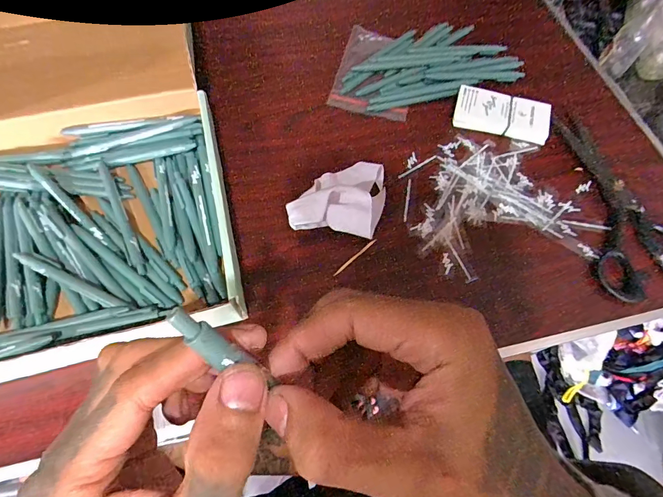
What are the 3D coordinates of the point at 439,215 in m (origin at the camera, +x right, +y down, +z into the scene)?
(0.116, -0.035, 0.416)

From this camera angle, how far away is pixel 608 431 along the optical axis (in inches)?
36.29

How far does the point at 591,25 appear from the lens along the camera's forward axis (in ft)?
3.894

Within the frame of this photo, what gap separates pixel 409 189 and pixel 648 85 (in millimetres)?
1134

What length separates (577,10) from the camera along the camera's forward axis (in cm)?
124.3

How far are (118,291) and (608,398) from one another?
1074mm

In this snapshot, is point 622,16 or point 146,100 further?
point 622,16

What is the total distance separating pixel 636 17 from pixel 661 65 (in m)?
0.144

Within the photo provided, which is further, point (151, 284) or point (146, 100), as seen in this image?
point (146, 100)

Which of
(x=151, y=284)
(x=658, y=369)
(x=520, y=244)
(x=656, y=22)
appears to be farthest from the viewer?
(x=656, y=22)

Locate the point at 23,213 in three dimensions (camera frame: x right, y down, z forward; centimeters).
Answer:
(-29.9, -3.4, 37.7)

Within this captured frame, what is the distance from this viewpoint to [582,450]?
3.017 ft

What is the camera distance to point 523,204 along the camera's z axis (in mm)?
424

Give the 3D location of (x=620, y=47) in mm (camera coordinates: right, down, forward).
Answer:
(793, -553, 1064)

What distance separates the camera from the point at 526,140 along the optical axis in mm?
457

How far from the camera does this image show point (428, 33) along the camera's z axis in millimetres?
534

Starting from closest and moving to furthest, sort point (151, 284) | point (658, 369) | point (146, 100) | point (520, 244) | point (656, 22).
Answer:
point (151, 284) → point (520, 244) → point (146, 100) → point (658, 369) → point (656, 22)

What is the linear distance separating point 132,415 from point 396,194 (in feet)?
1.133

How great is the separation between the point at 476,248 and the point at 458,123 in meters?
0.164

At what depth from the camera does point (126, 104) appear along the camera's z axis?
0.442 metres

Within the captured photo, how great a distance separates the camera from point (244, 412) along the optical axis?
0.130 m

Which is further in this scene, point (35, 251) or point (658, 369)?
point (658, 369)

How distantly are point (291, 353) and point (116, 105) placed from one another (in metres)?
0.414
